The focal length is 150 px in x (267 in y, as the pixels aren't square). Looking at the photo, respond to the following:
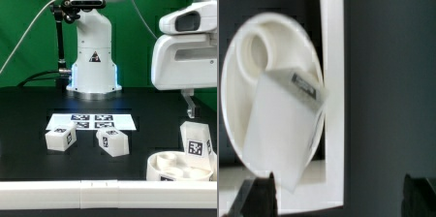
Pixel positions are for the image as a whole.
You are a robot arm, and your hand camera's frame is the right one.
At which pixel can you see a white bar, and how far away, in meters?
(335, 97), 0.156 meters

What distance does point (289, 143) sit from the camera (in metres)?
0.095

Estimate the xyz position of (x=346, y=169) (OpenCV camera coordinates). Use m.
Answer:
(0.023, 0.047, 0.207)

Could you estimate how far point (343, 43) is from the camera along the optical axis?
147mm

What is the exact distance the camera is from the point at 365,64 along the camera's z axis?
0.605 ft

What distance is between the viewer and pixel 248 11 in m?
0.164

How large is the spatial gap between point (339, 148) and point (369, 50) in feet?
0.244

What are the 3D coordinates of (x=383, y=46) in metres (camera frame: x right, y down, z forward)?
(0.064, -0.040, 0.183)

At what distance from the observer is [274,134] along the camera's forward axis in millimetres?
94

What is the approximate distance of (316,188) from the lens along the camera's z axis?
0.174 meters

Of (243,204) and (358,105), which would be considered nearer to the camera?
(243,204)

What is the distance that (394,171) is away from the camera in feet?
0.700

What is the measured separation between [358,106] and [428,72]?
0.092m

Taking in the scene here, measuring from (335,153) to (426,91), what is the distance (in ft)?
0.420

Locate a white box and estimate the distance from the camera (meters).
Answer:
(282, 131), 0.094 meters

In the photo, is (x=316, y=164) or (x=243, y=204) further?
(x=316, y=164)

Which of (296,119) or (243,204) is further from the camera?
(296,119)

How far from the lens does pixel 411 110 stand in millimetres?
200
